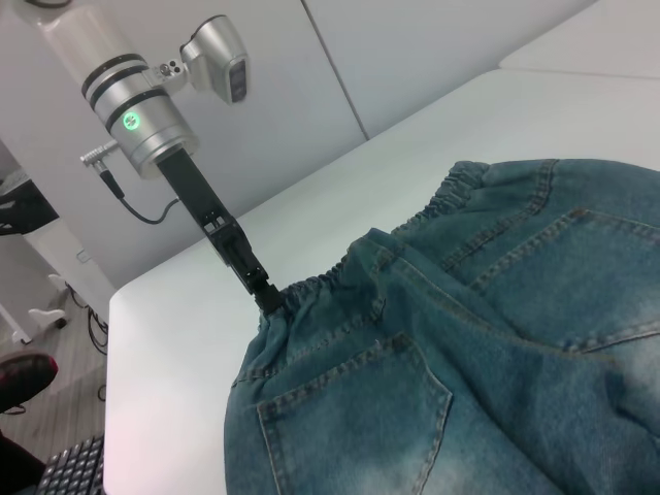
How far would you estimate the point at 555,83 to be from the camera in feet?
2.300

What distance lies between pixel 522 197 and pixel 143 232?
0.504 meters

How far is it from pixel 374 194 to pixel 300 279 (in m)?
0.151

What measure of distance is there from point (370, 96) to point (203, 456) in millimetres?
549

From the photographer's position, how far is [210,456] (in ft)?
1.369

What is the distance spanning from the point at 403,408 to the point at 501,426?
6.2 cm

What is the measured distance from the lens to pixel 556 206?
1.523 feet

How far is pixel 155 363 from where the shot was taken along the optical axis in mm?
574

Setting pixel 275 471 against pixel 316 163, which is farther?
pixel 316 163

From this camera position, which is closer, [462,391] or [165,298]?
[462,391]

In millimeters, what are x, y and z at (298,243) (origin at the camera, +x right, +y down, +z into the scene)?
(-40, -5, 657)

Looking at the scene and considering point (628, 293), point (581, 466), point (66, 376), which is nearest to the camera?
point (581, 466)

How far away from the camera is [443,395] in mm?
355

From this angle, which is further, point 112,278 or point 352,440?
point 112,278

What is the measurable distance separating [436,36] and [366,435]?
2.038ft

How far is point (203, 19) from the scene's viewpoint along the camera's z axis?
0.723 m

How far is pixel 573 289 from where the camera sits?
0.384 meters

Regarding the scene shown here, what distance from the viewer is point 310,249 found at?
631 mm

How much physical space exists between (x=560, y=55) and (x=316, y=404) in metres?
0.576

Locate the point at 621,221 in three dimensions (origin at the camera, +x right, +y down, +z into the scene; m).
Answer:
(0.188, -0.018, 0.417)

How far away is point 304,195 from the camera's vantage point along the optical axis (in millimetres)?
776

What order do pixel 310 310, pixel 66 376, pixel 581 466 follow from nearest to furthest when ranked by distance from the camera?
pixel 581 466 < pixel 310 310 < pixel 66 376

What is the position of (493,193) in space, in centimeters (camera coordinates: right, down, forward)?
(13.0, -4.6, 51.9)
